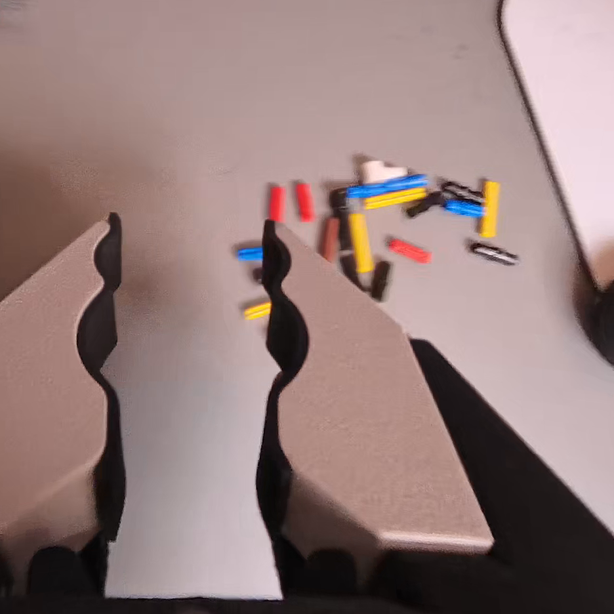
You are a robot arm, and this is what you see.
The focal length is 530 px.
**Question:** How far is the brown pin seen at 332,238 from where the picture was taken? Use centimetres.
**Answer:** 21.2 cm.

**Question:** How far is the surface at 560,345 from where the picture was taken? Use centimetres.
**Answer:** 22.9 cm.

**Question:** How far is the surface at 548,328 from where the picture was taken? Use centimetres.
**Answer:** 22.9 cm.

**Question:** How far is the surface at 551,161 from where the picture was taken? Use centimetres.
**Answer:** 24.2 cm.

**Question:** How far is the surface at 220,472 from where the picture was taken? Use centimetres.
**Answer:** 19.0 cm.

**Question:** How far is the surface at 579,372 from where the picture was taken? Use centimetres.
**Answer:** 22.9 cm.

